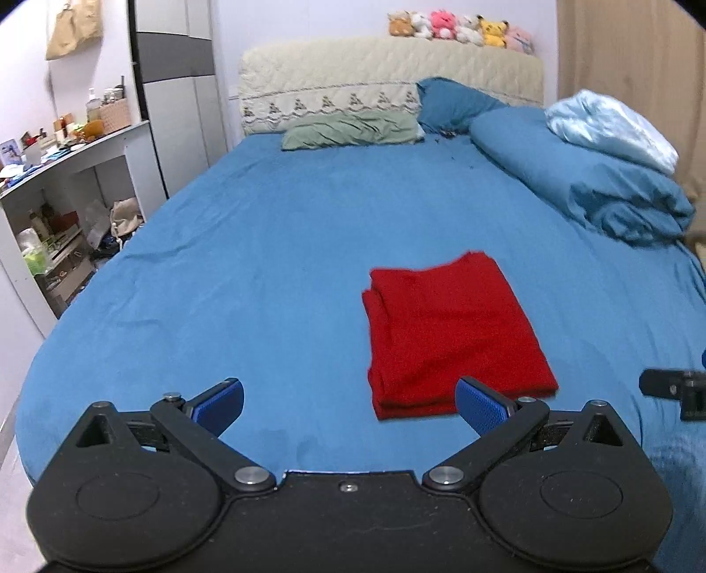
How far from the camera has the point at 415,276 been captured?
485 millimetres

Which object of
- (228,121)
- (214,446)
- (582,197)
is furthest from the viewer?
(228,121)

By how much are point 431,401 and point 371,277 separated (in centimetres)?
22.2

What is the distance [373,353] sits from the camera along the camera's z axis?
39.3cm

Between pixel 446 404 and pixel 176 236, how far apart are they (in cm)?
69.7

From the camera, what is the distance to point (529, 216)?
68.7 centimetres

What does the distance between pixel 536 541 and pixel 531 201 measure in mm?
906

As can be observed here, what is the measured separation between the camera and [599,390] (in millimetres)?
322

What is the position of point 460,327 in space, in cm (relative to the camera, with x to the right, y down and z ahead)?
(13.7, 2.8, 40.1)

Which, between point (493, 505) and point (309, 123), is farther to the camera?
point (309, 123)

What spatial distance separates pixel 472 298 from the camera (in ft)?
1.433

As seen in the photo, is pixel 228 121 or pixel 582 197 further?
pixel 228 121

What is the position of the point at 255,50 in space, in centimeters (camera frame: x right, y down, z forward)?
(-53.6, -139.7, 131.1)

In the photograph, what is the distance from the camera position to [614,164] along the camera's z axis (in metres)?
0.567

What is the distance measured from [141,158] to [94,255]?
1.457 ft

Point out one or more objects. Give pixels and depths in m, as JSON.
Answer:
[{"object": "nearby red cloth", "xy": [450, 335], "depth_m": 0.392}, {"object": "headboard", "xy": [388, 79], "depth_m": 1.412}]

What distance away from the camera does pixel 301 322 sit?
1.491 ft

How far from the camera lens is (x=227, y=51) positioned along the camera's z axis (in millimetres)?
1349
